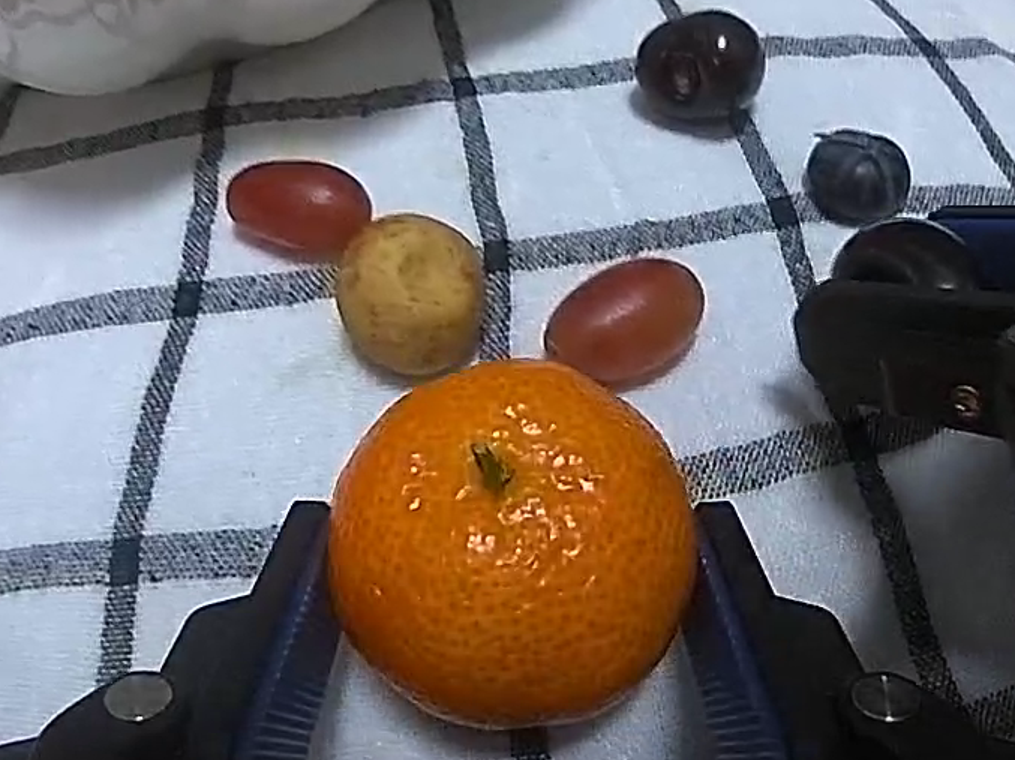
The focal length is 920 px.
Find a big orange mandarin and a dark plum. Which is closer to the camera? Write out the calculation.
Big orange mandarin: at (514, 568), depth: about 9.4 cm
Dark plum: at (697, 69), depth: about 18.6 cm
Compare the depths: 9.4 < 18.6
Closer to the camera: big orange mandarin
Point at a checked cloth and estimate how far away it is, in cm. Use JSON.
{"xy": [72, 621], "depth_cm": 12.7}
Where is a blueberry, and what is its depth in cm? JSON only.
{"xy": [855, 174], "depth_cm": 17.5}
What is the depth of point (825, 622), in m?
0.091
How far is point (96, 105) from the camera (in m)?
0.210
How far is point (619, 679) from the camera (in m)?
0.097
